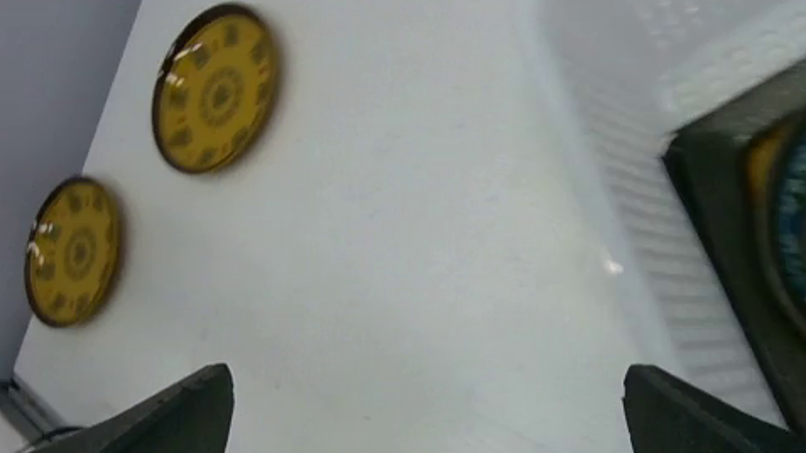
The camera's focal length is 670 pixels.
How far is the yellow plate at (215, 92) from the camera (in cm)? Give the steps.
Actual span ≈ 14.5 cm
Edge pixels: (177, 167), (253, 14)
Span in pixels = √((253 − 177)² + (167 − 14)²) = 171 px
Distance from the camera = focal length × actual span / span in pixels = 670 × 14.5 / 171 = 56.8 cm
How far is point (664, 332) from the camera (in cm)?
25.3
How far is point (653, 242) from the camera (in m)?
0.28
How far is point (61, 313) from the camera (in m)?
0.64
